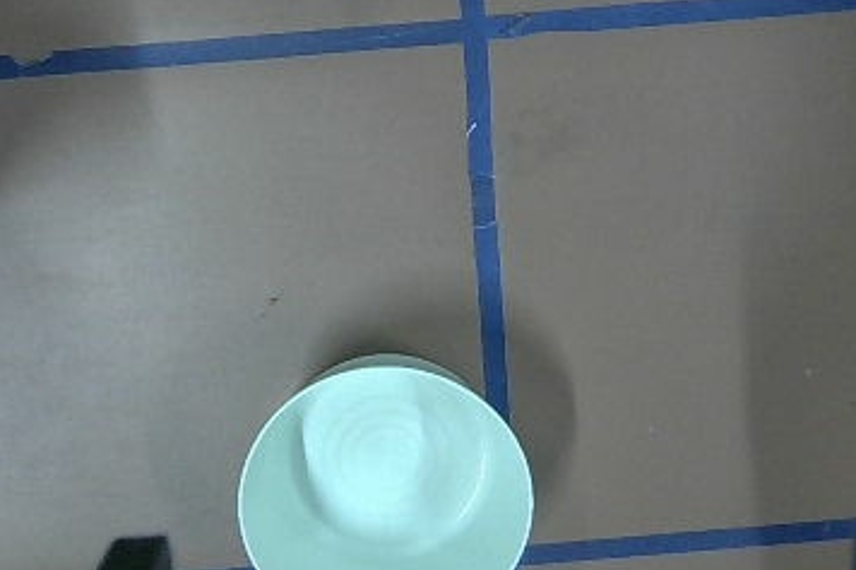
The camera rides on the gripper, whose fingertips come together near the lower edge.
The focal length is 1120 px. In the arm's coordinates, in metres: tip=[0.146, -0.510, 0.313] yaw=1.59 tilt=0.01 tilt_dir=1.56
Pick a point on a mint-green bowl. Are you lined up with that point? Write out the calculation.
Mint-green bowl: pixel (388, 499)
Spot straight below the gripper: (443, 206)
Offset right in the image ~ -0.028 m
Offset up in the image ~ -0.131 m
Image right, in the arm's axes = (cos(yaw), sin(yaw)) = (cos(1.59), sin(1.59)) = (-0.019, 1.000)
Image up, in the arm's axes = (-sin(yaw), cos(yaw)) = (-1.000, -0.019)
Move = offset right * image right + offset up * image up = -0.028 * (-0.019, 1.000) + (-0.131) * (-1.000, -0.019) = (0.132, -0.026) m
Goal = tip + move = (0.146, -0.510) + (0.132, -0.026) = (0.278, -0.536) m
Distance to move = sqrt(0.132**2 + (-0.026)**2) = 0.135 m
Lined up (within 0.02 m)? 0.135 >= 0.02, so no
